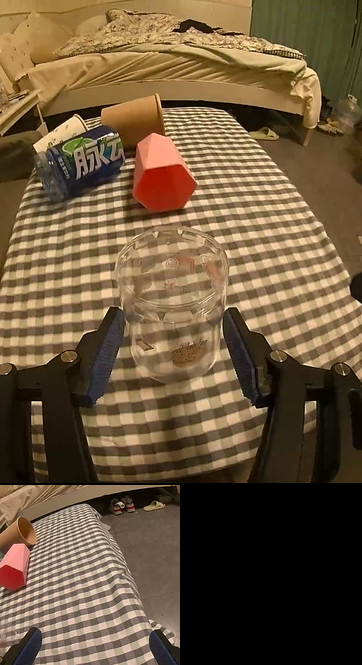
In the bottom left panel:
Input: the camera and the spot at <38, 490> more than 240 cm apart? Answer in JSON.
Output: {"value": false}
